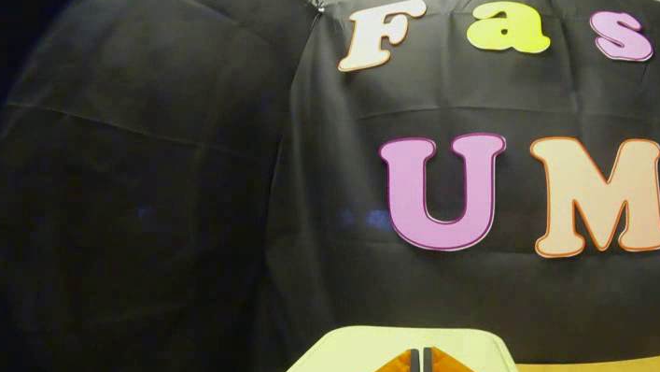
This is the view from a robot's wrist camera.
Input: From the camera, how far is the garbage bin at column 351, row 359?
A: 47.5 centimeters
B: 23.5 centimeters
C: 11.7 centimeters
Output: B
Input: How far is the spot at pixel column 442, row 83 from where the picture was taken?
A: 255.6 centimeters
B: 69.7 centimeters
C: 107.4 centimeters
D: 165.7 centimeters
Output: B
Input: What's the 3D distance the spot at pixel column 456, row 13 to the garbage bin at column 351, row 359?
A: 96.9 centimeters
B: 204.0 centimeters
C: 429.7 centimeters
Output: A
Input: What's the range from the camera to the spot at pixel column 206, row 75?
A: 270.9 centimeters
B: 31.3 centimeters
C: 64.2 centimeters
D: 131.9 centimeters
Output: C
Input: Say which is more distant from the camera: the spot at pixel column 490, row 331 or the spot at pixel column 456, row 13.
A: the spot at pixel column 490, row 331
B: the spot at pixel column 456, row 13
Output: B
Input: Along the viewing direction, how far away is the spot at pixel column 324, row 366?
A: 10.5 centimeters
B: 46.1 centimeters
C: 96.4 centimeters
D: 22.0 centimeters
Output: D
